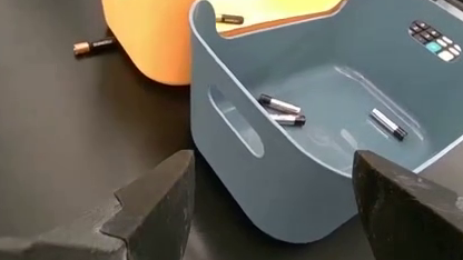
Question: Is the hand placed to the right of the blue bin at (343, 63)? Write 1 for yes and 0 for no.
Answer: 0

Question: Is advancing the gripper 25 cm enough to take its fingertips past the blue bin at (343, 63)? Write 1 for yes and 0 for no.
Answer: 0

